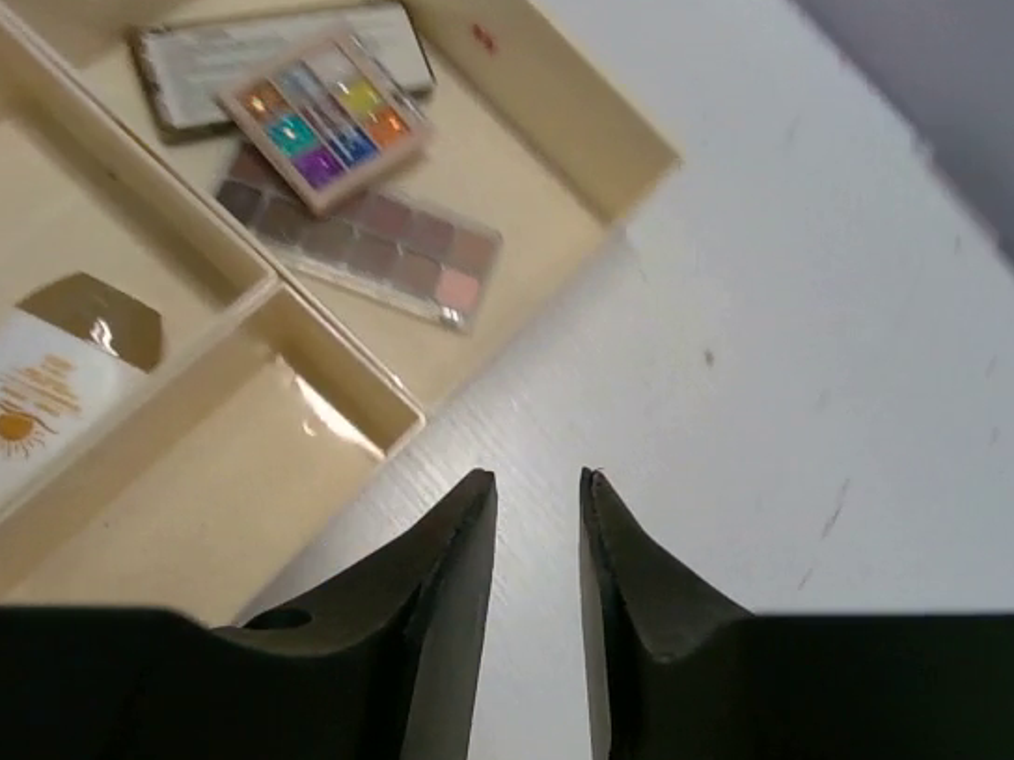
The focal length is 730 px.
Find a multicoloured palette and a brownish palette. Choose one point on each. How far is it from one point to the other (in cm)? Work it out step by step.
Multicoloured palette: pixel (325, 112), depth ≈ 33.3 cm
Brownish palette: pixel (411, 256), depth ≈ 34.4 cm
Difference across the image ≈ 7.4 cm
Depth difference = 34.4 - 33.3 = 1.1 cm
Total distance = sqrt(difference across the image^2 + depth difference^2) = sqrt(7.4^2 + 1.1^2) = 7.5 cm
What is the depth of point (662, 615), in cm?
7.7
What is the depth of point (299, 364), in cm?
32.1
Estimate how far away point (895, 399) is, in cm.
42.7
